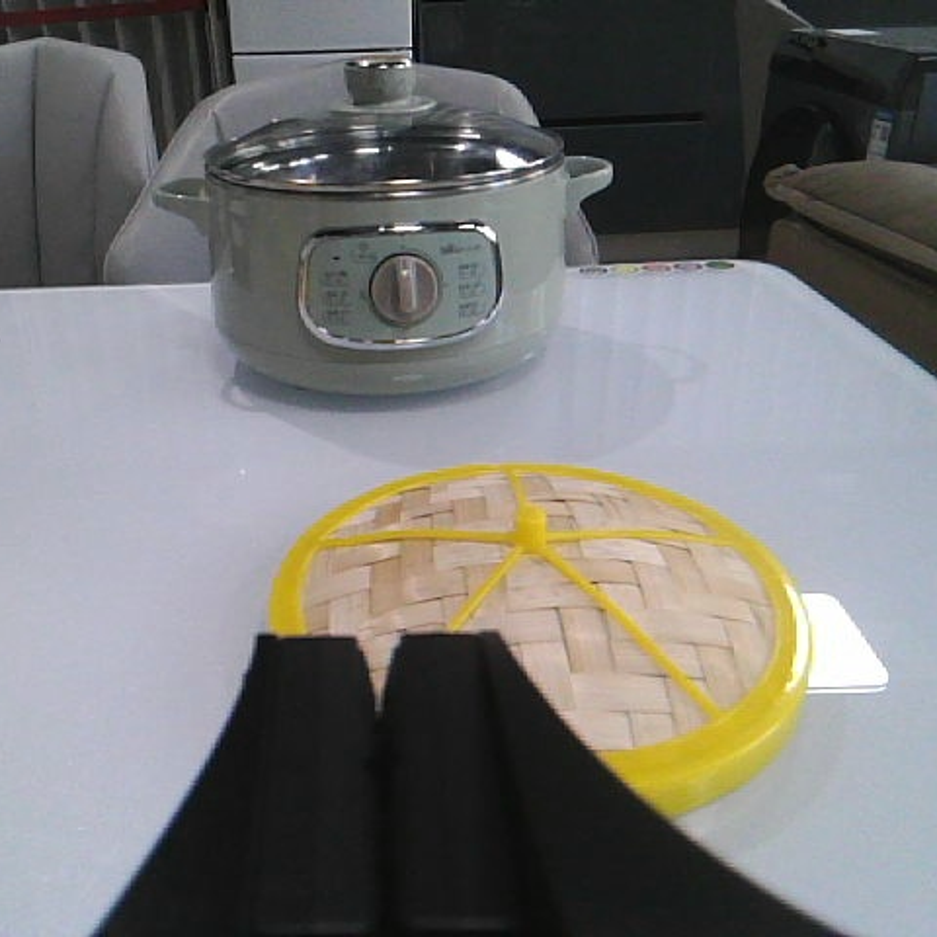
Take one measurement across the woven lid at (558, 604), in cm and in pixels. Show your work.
Real span ≈ 21.5 cm
Edge pixels: (335, 511), (798, 705)
Apparent span = √((798 − 335)² + (705 − 511)²) = 502 px
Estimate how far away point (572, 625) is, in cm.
35.7
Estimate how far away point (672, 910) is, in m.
0.07
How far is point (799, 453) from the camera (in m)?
0.55
